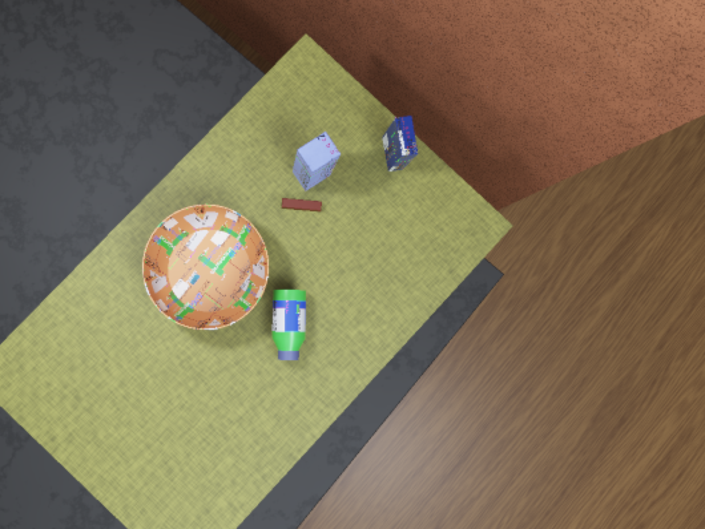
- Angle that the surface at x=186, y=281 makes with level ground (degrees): 0
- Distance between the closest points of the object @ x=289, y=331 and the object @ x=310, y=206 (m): 0.118
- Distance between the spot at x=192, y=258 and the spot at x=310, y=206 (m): 0.187
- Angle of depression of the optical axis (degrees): 82
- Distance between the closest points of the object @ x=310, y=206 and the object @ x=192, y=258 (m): 0.064
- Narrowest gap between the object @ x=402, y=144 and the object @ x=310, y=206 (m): 0.110
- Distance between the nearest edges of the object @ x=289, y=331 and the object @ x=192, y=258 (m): 0.019
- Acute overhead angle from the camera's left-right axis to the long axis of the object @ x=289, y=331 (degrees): 89
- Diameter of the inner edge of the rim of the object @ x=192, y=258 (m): 0.166
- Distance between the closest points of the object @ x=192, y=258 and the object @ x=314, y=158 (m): 0.098
